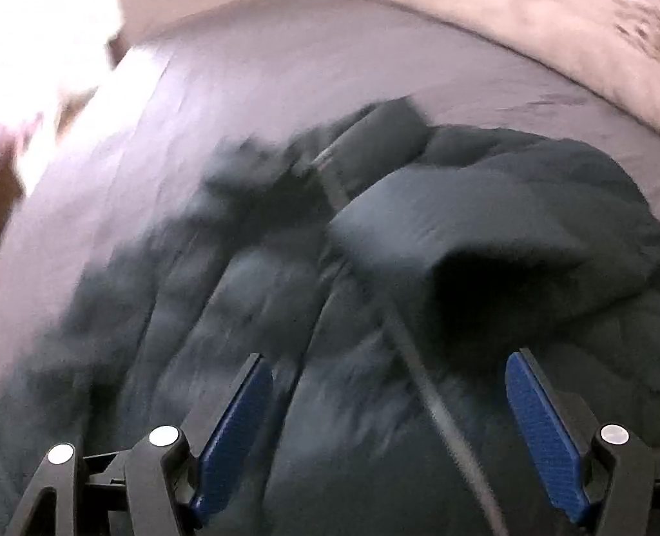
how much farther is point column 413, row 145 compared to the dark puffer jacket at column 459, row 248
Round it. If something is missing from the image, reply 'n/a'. About 6 in
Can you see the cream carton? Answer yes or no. No
